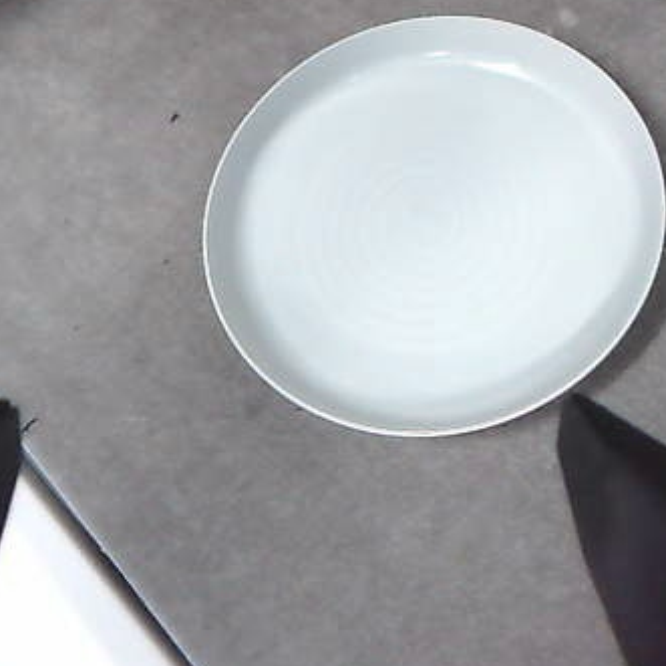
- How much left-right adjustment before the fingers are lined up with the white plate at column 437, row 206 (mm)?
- 62 mm to the right.
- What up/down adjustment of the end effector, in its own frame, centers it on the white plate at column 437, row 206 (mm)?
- 65 mm down.
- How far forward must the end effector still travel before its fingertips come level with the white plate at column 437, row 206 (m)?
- 0.251 m.
